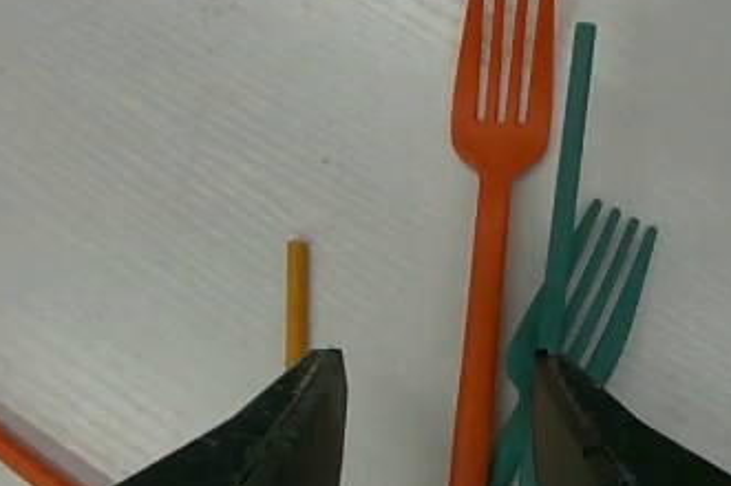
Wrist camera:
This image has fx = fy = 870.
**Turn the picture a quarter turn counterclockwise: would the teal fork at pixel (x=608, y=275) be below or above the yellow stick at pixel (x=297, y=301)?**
above

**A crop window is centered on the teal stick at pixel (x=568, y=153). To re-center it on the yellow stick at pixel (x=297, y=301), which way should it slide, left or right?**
left

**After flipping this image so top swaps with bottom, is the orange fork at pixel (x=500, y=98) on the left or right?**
right

